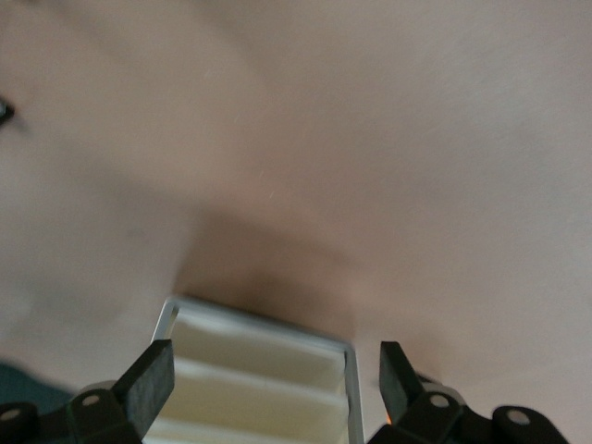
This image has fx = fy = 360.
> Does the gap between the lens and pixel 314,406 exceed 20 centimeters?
Yes.
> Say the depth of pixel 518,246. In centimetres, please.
~38.4 centimeters.
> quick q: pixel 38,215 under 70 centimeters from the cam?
Yes.
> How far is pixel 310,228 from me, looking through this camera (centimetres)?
~38.5 centimeters.
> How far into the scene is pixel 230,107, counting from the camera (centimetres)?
~29.8 centimeters.
